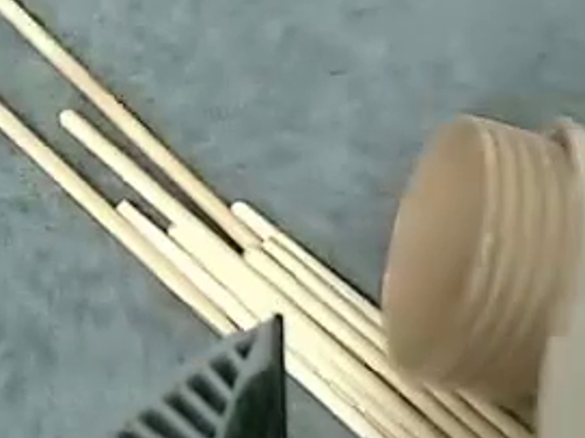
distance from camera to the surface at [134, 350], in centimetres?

26.8 centimetres.

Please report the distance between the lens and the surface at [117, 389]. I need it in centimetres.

26.7 centimetres.

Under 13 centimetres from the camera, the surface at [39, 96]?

No.

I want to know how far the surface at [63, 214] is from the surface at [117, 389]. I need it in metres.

0.049 metres.

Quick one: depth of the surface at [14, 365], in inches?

10.3 inches.

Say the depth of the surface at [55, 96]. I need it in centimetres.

26.6 centimetres.

